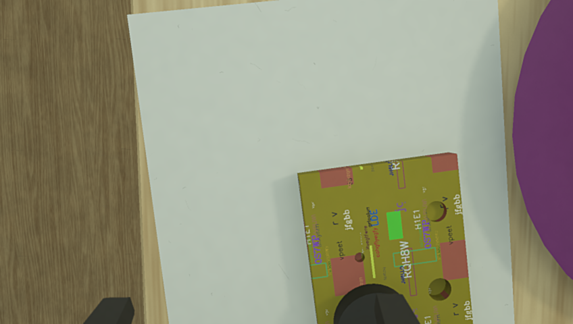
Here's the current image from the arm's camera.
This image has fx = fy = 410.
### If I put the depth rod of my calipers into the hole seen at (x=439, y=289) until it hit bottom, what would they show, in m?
roughly 0.009m

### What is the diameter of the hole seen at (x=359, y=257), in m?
roughly 0.006m

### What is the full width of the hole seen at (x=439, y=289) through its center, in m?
roughly 0.014m

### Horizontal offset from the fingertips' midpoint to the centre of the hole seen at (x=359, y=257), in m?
roughly 0.067m

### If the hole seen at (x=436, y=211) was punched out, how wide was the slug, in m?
roughly 0.013m

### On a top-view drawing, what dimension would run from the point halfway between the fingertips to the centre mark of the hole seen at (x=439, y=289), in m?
roughly 0.120m

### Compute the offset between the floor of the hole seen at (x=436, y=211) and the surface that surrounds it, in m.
roughly 0.004m

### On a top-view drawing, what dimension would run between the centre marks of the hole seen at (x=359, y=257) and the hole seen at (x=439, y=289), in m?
roughly 0.053m

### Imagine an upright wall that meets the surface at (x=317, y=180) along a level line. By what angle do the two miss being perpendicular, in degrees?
roughly 0°

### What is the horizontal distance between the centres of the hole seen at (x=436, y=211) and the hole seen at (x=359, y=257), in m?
roughly 0.053m

